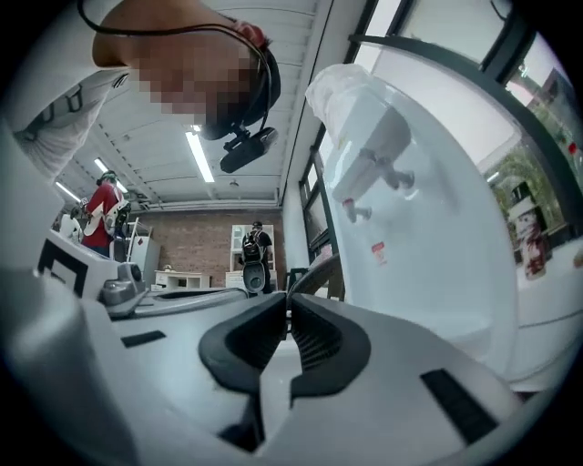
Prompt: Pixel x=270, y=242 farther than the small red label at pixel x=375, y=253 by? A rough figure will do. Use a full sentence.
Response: Relative to the small red label at pixel x=375, y=253, pixel x=270, y=242 is further back by 2.0 m.

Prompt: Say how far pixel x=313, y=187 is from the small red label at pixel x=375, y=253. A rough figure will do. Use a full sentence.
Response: The estimated distance from the small red label at pixel x=375, y=253 to pixel x=313, y=187 is 2.0 m.

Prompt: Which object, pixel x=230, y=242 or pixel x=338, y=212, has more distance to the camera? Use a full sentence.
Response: Checking pixel x=230, y=242 against pixel x=338, y=212, the farther from the camera turns out to be pixel x=230, y=242.

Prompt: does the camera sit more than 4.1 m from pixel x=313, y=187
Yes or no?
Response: no

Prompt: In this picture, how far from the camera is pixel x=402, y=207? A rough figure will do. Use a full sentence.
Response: Pixel x=402, y=207 is at a depth of 0.2 m.

